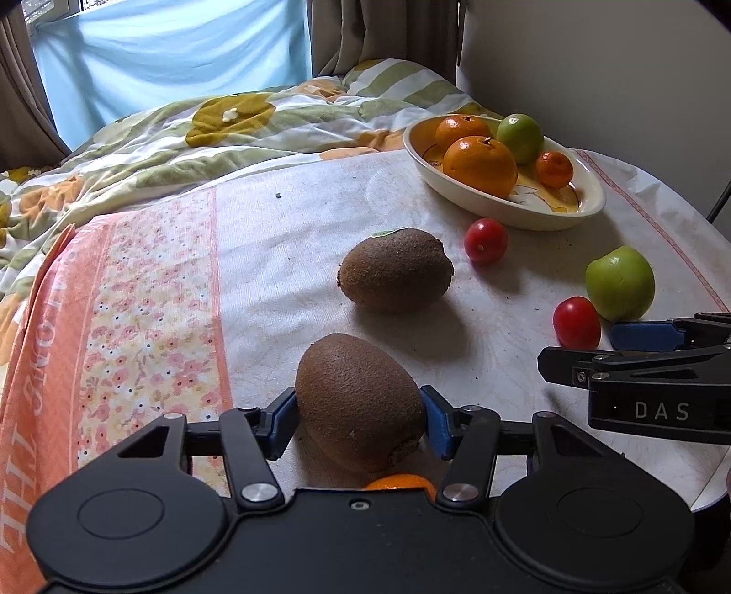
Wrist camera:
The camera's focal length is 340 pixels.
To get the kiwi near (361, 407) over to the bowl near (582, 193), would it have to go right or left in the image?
right
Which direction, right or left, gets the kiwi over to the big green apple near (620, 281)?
right
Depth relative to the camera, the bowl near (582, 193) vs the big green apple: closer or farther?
farther
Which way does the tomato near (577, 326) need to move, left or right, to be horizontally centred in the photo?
left
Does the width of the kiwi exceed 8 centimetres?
no
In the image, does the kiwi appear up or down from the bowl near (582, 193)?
down
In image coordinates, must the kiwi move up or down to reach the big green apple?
up
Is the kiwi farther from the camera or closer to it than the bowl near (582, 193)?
closer
